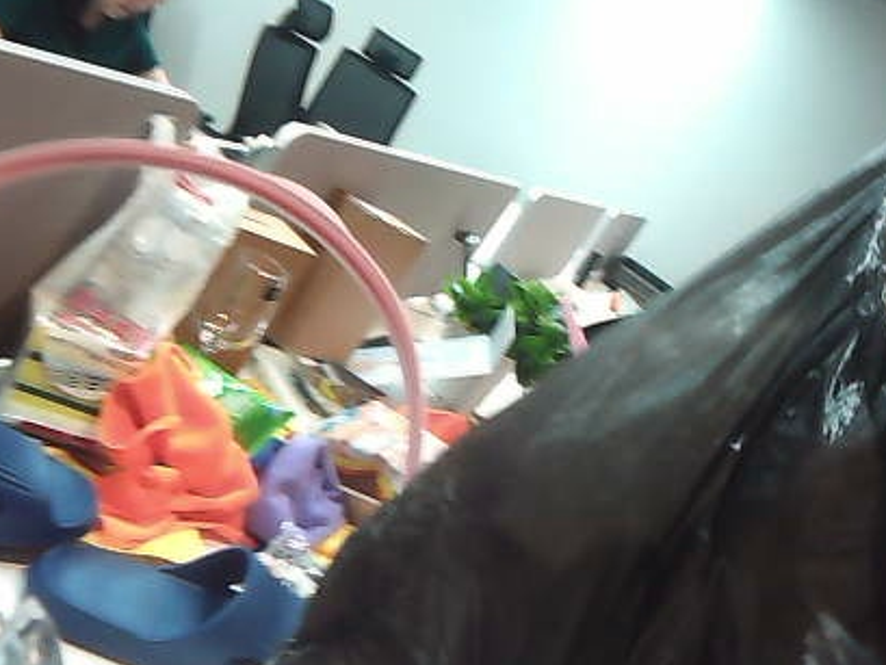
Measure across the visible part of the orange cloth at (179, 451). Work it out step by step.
Physical size ~ 16.1 cm
Endpoints: (174, 528), (186, 358)
Size in the image = sqrt((186 - 174)**2 + (528 - 358)**2) = 170 px
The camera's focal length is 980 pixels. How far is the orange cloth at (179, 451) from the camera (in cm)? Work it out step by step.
Distance = focal length * physical size / size in the image = 980 * 16.1 / 170 = 92.8 cm
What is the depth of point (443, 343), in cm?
160.5
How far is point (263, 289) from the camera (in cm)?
107.7
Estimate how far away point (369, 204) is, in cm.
156.4
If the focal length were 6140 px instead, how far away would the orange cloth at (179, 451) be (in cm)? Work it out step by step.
Distance = focal length * physical size / size in the image = 6140 * 16.1 / 170 = 581.5 cm
